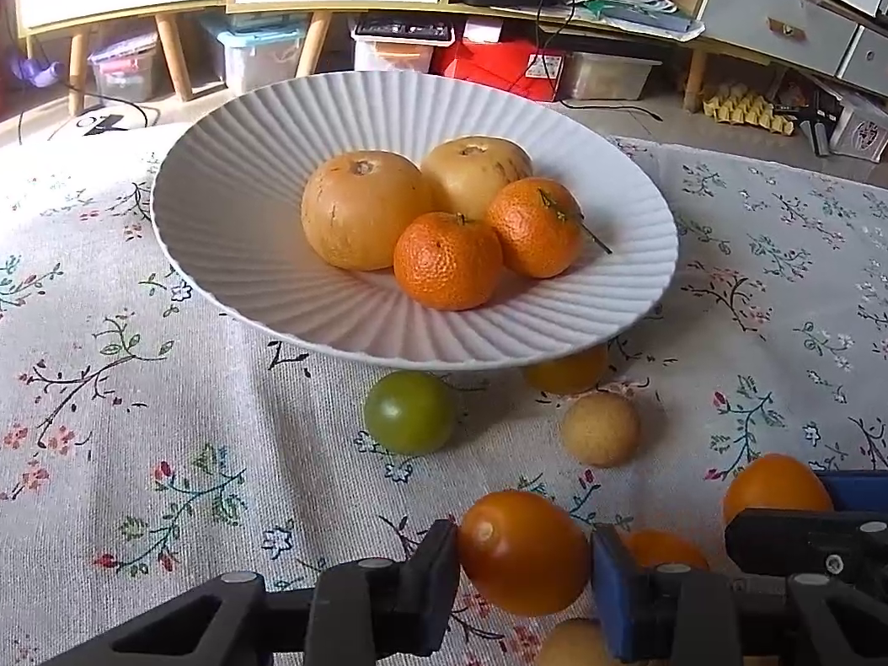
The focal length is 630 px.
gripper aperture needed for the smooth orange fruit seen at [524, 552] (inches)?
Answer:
roughly 1.2 inches
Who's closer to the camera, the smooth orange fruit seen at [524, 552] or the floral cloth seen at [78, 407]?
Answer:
the smooth orange fruit
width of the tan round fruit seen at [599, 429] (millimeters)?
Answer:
roughly 26 millimeters
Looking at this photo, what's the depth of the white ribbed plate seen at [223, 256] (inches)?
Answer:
roughly 7.3 inches
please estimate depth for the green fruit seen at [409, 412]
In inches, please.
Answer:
roughly 6.9 inches
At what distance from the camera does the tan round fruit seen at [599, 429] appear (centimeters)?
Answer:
roughly 19.1 centimeters
